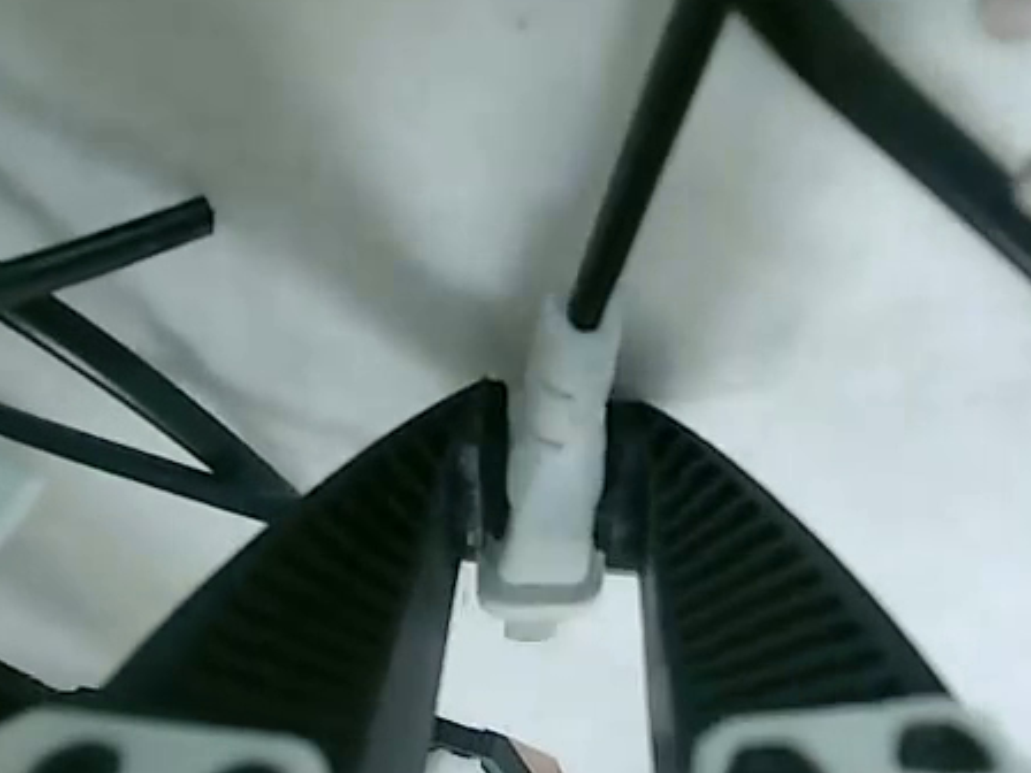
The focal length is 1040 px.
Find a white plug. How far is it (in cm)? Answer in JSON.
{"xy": [544, 571], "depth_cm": 12.2}
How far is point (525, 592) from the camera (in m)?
0.123
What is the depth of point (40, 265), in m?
0.103
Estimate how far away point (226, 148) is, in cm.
10.4
